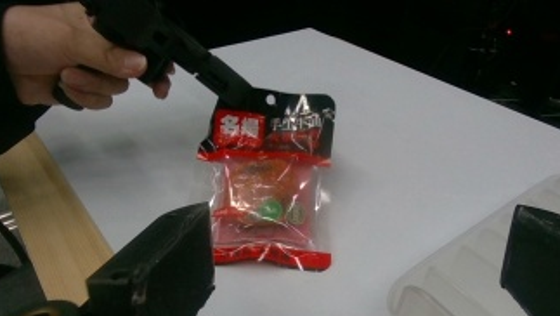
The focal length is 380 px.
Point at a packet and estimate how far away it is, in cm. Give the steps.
Location: (266, 144)
Opposite edges: (263, 262), (267, 91)
Apparent size = √((267 - 263)² + (262 - 91)²) = 171 px
Actual size ≈ 14.1 cm
Distance = focal length · actual size / apparent size = 380 · 14.1 / 171 = 31.3 cm
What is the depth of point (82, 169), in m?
0.365
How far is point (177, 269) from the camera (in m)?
0.075
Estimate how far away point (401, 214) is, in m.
0.338
